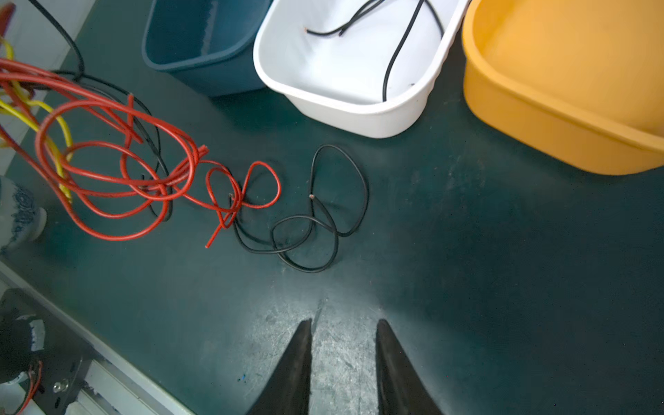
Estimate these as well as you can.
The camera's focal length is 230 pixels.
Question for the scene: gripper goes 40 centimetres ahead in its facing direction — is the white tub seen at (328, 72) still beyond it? No.
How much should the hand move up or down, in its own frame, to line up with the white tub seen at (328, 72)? 0.089 metres up.
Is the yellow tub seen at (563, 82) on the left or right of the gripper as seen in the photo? Right.
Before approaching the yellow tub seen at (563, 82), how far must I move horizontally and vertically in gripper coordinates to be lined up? 0.179 metres right; 0.082 metres up.
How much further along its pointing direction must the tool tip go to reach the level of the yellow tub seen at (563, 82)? Approx. 0.144 metres.
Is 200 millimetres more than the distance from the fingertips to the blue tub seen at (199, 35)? No.
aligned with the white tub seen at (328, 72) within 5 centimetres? No.
